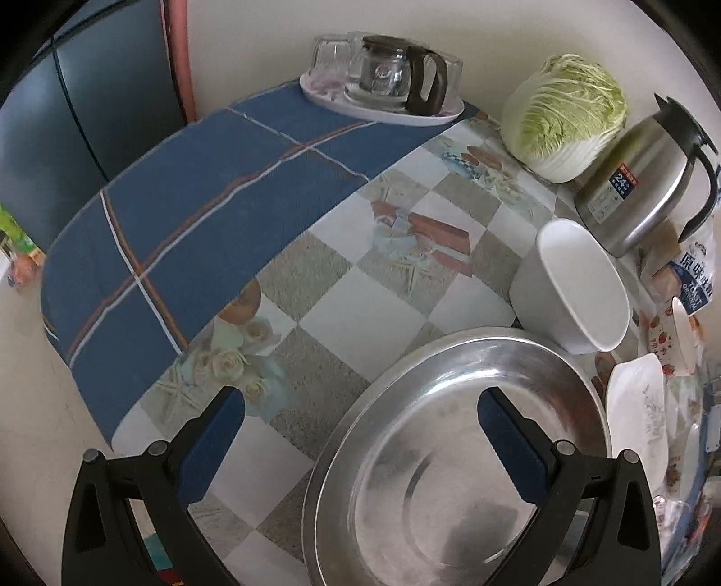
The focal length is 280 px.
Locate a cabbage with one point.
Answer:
[563,113]

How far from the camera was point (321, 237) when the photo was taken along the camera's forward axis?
212mm

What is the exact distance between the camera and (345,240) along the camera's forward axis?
21.4cm

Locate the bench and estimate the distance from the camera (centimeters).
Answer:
(361, 293), 19.7 centimeters

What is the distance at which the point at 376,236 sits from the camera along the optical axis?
219 millimetres

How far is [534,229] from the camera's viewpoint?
0.257 metres

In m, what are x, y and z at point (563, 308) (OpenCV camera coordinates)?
(0.133, -0.001, 0.144)

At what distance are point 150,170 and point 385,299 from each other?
31.9 centimetres

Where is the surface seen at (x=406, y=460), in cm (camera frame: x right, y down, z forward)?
(2.9, 9.4, 15.2)

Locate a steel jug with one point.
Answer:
[645, 189]

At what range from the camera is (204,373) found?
0.522ft

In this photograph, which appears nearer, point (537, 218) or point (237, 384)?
point (237, 384)

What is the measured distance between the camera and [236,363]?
16.5 centimetres

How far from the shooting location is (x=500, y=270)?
22.4 centimetres

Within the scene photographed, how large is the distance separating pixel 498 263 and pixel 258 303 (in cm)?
20.4

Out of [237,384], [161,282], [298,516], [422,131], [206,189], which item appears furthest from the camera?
[422,131]

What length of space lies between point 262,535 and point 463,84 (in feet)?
2.200

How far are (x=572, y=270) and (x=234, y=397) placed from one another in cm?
28.6

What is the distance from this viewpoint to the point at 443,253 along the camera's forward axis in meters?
0.221

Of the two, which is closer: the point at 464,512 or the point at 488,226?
the point at 464,512
